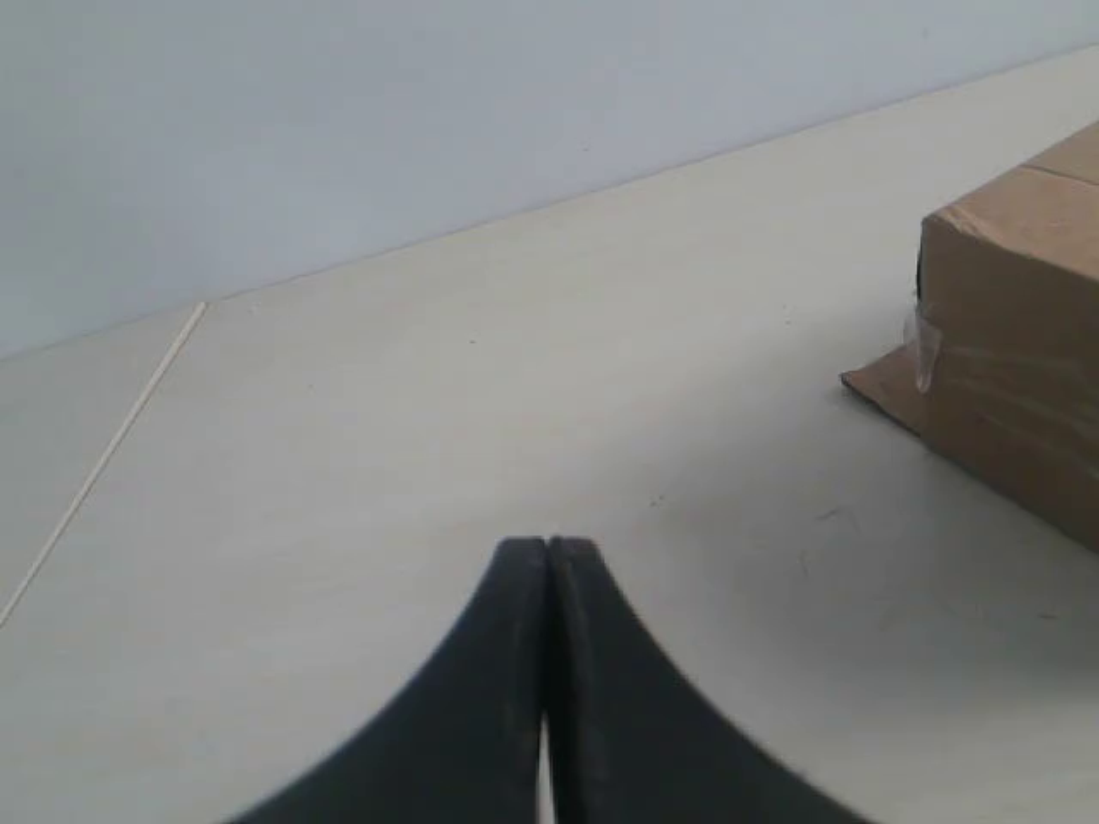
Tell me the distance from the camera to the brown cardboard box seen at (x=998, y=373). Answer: 28.6 cm
